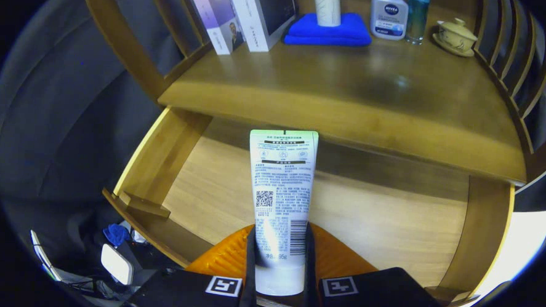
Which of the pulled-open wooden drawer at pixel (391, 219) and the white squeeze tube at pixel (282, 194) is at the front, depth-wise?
the white squeeze tube
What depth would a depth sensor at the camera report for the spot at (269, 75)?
0.245 meters
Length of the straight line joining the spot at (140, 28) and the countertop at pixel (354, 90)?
0.821 meters
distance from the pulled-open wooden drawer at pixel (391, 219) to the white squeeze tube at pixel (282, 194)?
0.201 meters
